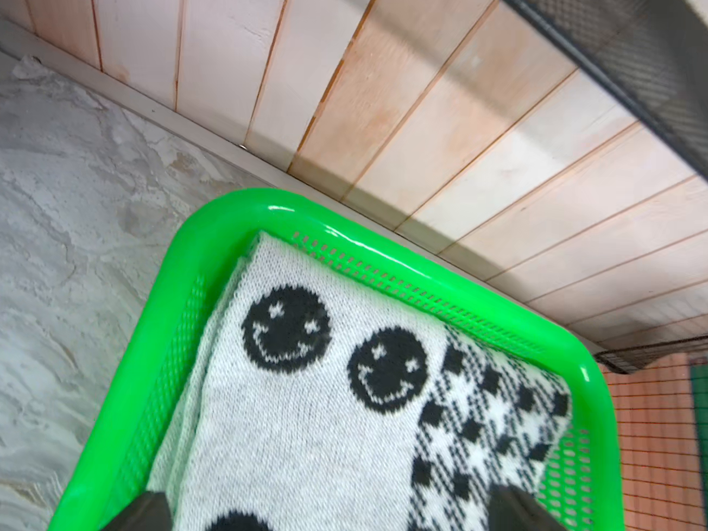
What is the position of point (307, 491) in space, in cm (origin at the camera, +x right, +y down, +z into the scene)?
(-3.0, 13.5, 22.2)

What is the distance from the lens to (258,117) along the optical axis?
340mm

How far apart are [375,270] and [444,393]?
10.3 centimetres

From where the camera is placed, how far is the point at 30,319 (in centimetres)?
23.0

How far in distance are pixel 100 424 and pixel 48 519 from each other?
114mm

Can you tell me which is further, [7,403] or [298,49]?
[298,49]

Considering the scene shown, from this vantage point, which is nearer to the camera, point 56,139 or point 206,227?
point 206,227

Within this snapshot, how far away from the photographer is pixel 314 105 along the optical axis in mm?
321

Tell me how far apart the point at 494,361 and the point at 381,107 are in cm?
21.4

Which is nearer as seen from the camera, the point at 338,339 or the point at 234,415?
the point at 234,415

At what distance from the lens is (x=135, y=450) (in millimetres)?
169

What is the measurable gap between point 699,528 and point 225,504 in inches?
16.13

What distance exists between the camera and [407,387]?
0.885 ft

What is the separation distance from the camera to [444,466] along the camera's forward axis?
27.5 cm

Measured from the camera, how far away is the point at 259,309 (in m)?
0.230

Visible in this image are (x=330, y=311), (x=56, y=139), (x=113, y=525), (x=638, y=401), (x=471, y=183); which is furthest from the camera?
(x=638, y=401)

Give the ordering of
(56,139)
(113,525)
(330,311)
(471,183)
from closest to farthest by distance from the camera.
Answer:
(113,525)
(330,311)
(56,139)
(471,183)

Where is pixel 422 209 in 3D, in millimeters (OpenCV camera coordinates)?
(70, -53, 397)

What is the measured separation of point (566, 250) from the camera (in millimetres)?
404

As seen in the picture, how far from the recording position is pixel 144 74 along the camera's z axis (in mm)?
326

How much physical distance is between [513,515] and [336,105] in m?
0.299

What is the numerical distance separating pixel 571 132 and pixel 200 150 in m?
0.308

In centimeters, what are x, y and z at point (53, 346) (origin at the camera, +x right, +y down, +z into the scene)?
(-20.4, 5.2, 23.1)
